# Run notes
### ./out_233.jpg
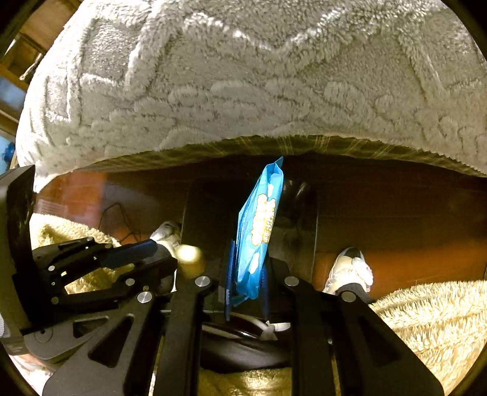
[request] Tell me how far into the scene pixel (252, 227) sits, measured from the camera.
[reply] 100mm.
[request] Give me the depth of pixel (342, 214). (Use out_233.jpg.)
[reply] 436mm.
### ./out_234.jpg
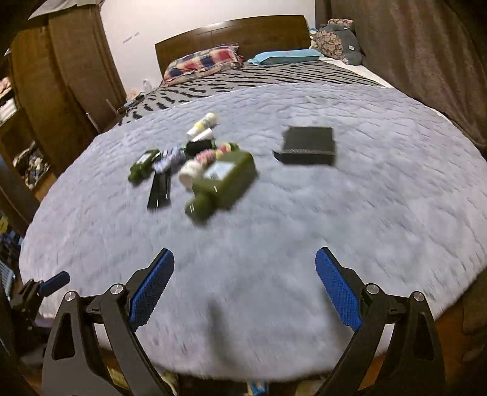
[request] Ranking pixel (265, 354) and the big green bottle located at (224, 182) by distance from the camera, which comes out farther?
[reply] The big green bottle located at (224, 182).
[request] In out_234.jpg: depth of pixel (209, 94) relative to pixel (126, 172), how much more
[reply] 338mm.
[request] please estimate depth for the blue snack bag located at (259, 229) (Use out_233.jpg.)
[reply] 99mm.
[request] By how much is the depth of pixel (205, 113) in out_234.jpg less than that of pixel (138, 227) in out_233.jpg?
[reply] 129mm.
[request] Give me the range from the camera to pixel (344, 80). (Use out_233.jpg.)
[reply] 84mm.
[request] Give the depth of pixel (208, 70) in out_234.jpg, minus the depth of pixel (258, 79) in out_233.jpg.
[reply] 1064mm.
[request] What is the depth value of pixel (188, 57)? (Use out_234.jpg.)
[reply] 1162mm.
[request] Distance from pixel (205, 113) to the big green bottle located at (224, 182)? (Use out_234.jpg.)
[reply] 367mm.
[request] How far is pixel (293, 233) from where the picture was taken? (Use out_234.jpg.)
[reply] 172mm.
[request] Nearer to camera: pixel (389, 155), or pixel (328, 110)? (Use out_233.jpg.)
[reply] Pixel (328, 110).
